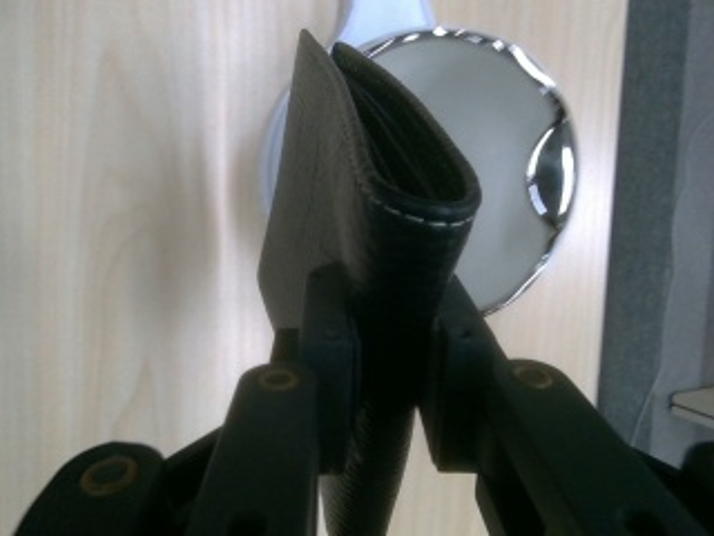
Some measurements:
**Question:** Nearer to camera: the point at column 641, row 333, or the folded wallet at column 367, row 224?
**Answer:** folded wallet at column 367, row 224

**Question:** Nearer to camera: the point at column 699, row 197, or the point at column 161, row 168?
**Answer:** point at column 161, row 168

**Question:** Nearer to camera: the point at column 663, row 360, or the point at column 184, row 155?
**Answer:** point at column 184, row 155

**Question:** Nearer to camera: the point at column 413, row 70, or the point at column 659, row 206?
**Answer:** point at column 413, row 70

